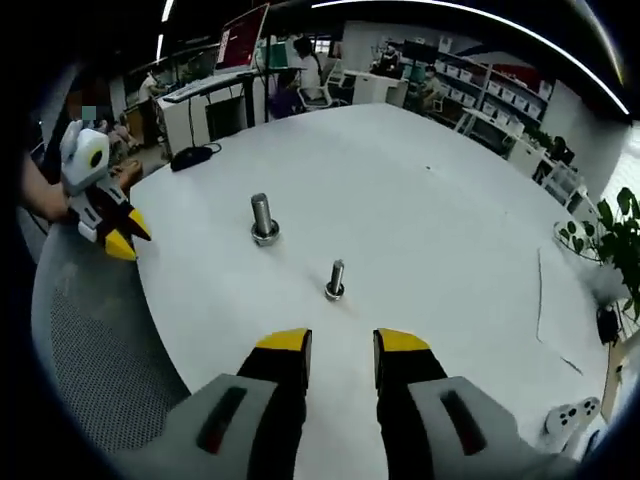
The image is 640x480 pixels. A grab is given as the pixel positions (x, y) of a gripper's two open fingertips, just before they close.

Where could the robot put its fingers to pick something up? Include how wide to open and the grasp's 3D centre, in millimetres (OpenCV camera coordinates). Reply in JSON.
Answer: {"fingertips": [[317, 280], [353, 282]], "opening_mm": 36, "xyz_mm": [3, 43, 207]}

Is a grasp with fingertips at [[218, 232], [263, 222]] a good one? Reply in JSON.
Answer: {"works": false, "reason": "finger_hits_object"}

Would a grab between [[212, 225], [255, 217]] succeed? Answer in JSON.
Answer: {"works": false, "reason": "finger_hits_object"}

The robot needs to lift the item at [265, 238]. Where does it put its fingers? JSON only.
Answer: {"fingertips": [[244, 230], [280, 205]]}

